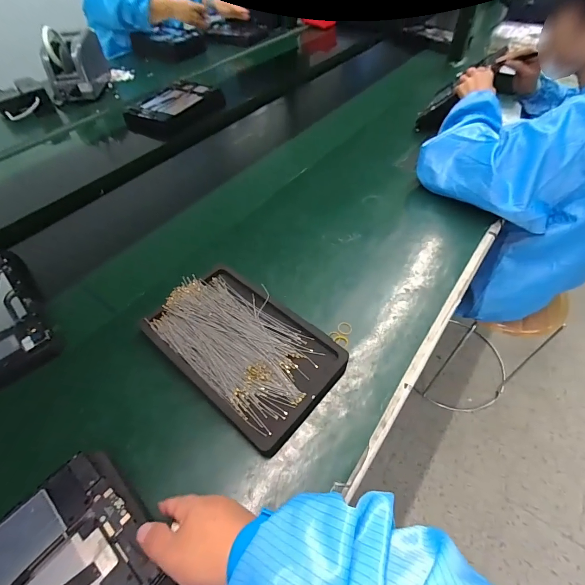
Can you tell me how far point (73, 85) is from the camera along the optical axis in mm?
855

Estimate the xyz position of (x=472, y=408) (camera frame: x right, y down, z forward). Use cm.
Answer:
(61.9, 39.8, 116.0)

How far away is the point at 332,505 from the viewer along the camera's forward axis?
0.758 feet

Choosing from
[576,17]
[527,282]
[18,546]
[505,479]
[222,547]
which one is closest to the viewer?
[222,547]

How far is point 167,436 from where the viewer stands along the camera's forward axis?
1.244ft

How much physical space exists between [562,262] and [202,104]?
0.899m

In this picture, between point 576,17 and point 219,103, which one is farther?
point 219,103

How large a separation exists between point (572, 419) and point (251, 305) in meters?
1.275

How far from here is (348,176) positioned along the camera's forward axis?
69.6cm

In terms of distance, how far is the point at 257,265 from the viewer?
543mm

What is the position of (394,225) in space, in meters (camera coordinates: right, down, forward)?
(0.182, -0.120, 0.602)

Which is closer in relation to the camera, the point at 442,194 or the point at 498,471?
the point at 442,194

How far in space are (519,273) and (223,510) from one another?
28.18 inches

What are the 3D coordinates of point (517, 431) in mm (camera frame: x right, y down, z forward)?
(740, 456, 1108)

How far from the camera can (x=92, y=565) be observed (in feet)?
0.965

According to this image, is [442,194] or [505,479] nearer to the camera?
[442,194]

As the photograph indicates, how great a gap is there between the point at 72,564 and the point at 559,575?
1.175 m

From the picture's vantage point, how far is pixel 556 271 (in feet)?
2.228

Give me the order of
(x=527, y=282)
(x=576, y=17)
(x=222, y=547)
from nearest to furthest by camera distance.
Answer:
(x=222, y=547) → (x=576, y=17) → (x=527, y=282)

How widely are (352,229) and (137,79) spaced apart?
861 millimetres

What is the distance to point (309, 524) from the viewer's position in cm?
23.0

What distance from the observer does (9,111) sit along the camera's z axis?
783mm

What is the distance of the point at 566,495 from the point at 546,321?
1.916 ft
